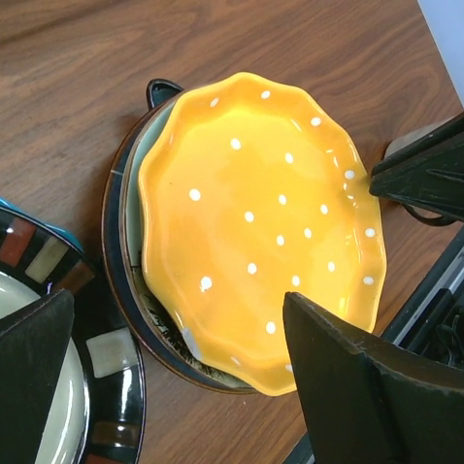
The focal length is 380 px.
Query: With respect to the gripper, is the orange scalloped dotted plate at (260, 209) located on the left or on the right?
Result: right
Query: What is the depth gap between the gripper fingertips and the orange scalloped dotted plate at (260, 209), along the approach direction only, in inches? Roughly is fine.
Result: 4
